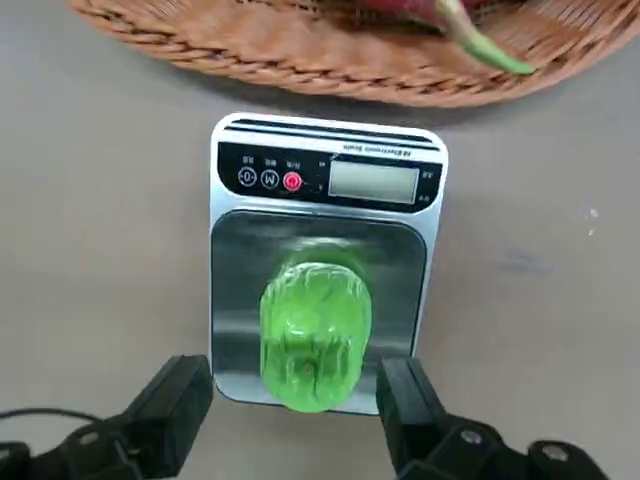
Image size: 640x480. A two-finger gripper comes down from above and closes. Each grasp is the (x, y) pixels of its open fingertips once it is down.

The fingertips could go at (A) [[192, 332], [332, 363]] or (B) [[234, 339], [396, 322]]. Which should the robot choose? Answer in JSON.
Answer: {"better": "B", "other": "finger_hits_object"}

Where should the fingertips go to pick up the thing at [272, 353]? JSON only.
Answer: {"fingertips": [[240, 316], [385, 342]]}

